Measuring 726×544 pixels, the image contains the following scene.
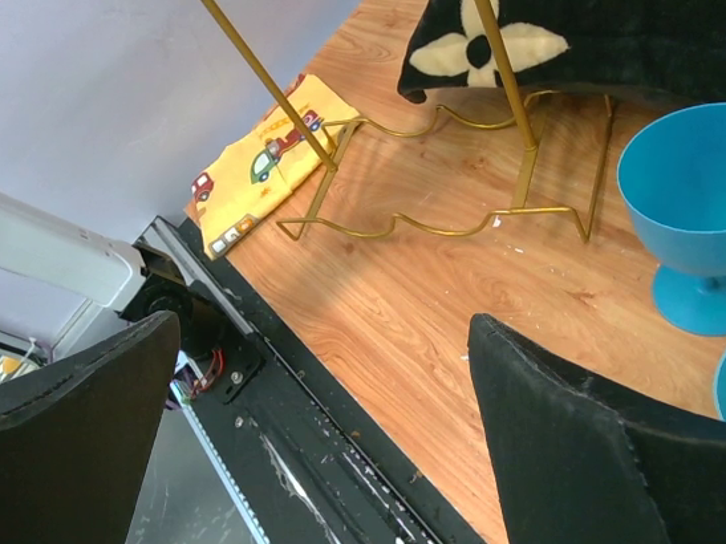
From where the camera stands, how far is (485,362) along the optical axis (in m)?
0.14

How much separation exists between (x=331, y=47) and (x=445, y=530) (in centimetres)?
71.0

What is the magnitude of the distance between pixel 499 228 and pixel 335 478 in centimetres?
28.6

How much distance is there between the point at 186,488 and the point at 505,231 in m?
0.44

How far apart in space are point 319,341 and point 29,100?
20.30 inches

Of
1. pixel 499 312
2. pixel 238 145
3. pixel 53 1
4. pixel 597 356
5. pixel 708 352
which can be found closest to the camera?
pixel 708 352

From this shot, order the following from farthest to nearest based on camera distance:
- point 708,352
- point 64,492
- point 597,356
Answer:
point 597,356 → point 708,352 → point 64,492

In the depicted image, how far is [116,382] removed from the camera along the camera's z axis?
10.7 cm

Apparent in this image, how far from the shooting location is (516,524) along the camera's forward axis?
0.11 metres

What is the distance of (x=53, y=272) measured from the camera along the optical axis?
0.47 m

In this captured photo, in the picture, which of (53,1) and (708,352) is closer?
(708,352)

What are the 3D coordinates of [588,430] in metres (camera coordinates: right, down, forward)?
(0.034, 0.024, 0.080)

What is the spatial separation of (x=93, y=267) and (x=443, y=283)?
342 millimetres

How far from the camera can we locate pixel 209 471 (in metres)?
0.56

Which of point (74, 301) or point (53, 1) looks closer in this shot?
point (53, 1)

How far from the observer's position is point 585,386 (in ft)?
0.31

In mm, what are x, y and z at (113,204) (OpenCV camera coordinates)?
(-399, -107, 805)

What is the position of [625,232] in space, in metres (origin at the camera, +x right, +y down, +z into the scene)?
(0.226, -0.034, 0.451)

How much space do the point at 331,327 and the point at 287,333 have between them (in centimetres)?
6.4

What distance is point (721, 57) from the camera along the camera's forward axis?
32.9 cm

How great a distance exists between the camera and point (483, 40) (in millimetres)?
461

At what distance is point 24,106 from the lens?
0.67 metres
